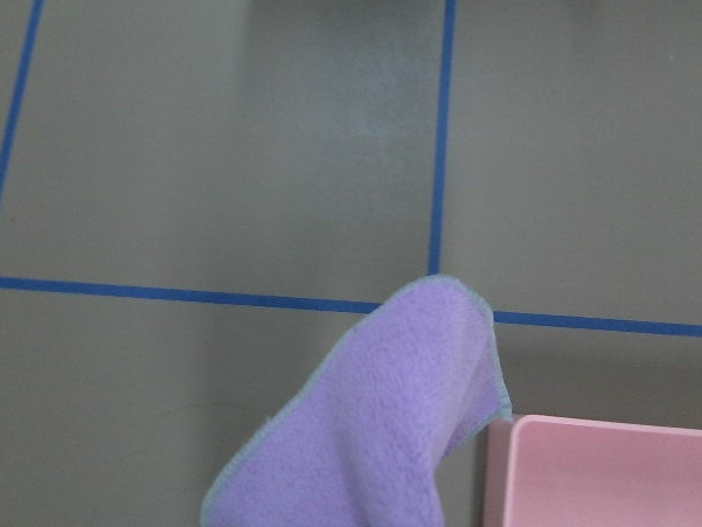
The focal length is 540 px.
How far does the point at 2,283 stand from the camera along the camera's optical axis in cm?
47.8

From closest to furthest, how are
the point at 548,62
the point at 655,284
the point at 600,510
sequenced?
the point at 600,510, the point at 655,284, the point at 548,62

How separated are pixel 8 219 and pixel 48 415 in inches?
7.07

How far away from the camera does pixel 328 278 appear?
47.6 centimetres

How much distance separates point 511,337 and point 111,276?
1.161ft

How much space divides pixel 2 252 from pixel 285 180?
0.854ft

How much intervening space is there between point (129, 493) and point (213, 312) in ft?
0.534

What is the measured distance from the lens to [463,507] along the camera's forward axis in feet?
1.453

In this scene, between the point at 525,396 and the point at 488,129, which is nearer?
the point at 525,396

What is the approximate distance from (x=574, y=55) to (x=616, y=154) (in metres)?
0.104

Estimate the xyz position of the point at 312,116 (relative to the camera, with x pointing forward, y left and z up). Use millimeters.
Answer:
(502, 36, 137)

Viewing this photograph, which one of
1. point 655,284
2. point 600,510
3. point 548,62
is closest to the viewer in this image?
point 600,510

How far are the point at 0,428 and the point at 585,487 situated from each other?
492 millimetres

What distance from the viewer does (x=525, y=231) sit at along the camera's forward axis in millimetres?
481

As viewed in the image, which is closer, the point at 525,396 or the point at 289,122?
the point at 525,396

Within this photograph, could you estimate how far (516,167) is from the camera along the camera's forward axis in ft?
1.613

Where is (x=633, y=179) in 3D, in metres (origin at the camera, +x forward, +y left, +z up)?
(0.489, -0.256, 0.076)

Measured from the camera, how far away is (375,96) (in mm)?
505

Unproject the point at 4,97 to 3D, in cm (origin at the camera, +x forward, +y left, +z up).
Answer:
(50.9, 32.7, 15.7)

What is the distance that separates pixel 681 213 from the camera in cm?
48.3

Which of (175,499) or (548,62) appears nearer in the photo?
(175,499)

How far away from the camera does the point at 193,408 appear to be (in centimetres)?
45.8

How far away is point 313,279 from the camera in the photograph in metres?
0.476
